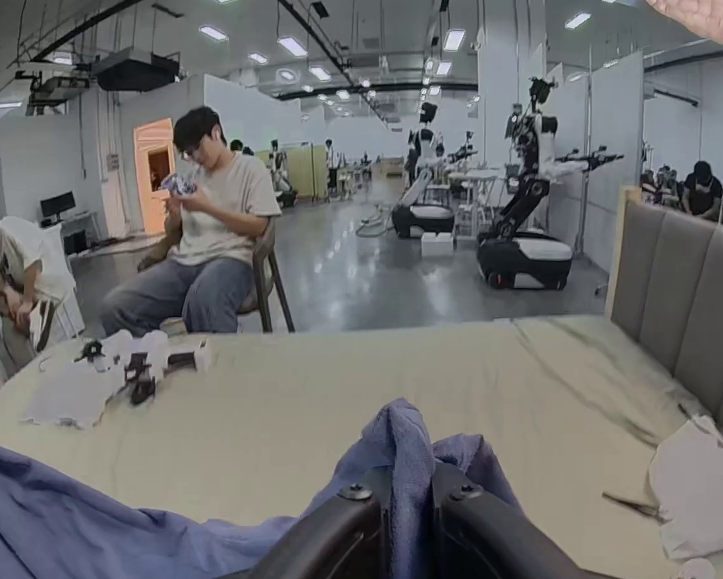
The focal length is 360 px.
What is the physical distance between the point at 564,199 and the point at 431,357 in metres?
3.34

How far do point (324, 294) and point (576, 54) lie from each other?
6768 millimetres

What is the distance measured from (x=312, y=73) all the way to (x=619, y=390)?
26.605 feet

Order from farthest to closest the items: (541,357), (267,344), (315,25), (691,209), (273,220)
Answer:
(315,25)
(691,209)
(273,220)
(267,344)
(541,357)

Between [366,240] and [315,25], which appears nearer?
[366,240]

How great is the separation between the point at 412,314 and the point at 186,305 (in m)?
1.45

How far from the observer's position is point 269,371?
833 mm

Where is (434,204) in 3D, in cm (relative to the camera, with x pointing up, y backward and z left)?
(99.5, -407.0, -83.2)

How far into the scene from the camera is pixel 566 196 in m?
3.27

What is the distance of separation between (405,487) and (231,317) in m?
1.15

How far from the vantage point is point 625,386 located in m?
0.59

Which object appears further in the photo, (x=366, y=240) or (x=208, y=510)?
(x=366, y=240)

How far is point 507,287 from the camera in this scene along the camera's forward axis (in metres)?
2.43

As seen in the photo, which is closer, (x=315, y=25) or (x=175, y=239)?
(x=175, y=239)

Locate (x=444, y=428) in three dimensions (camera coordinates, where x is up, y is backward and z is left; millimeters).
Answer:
(-245, -592, -142)

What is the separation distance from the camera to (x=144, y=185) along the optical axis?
655.6 cm

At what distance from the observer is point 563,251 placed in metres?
2.27

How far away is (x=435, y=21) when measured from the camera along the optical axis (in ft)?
18.80

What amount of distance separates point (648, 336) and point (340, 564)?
0.94 m

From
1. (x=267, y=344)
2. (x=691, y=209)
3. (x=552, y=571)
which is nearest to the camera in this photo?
(x=552, y=571)

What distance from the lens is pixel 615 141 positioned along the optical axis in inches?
84.35

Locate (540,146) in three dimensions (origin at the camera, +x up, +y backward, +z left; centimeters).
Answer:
(97.0, -206.9, -114.7)

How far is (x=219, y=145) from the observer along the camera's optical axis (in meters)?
1.45
